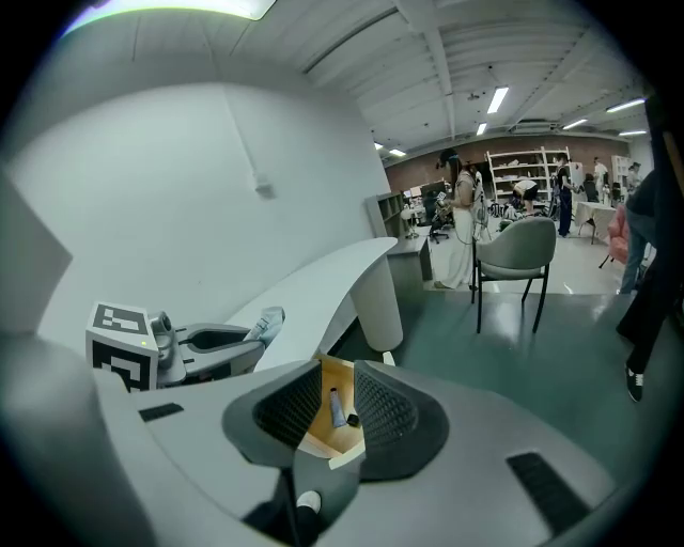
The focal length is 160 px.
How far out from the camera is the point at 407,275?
1.68m

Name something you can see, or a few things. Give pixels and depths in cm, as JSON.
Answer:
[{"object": "small tube", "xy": [337, 407], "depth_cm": 39.0}]

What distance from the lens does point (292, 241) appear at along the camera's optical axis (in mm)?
983

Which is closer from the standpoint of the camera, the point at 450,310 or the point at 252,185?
the point at 252,185

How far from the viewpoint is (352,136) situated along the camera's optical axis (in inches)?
57.40

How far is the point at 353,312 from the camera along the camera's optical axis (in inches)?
56.32

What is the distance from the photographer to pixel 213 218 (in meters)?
0.64

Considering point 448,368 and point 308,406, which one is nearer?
point 308,406

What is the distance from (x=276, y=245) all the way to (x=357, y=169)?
4.208 feet

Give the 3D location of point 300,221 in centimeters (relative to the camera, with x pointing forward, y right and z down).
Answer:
(102.6, -25.4, -39.4)

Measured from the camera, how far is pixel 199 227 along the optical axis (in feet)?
1.95

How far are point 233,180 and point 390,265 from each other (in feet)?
5.22

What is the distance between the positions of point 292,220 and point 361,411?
105.4 cm

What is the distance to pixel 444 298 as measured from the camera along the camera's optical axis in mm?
1355

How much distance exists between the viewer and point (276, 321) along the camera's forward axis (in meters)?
0.20

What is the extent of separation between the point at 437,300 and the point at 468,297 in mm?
286

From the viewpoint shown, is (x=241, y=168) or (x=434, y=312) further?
(x=434, y=312)

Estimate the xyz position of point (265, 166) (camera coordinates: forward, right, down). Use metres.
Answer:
(0.814, -0.446, -0.698)
